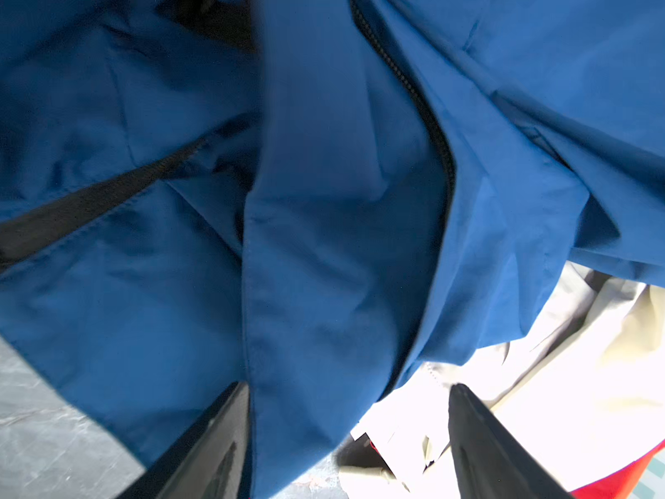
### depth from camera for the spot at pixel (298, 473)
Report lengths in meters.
approximately 0.120 meters

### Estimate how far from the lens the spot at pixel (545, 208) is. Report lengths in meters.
approximately 0.156 meters

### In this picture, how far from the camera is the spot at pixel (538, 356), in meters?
approximately 0.229 meters

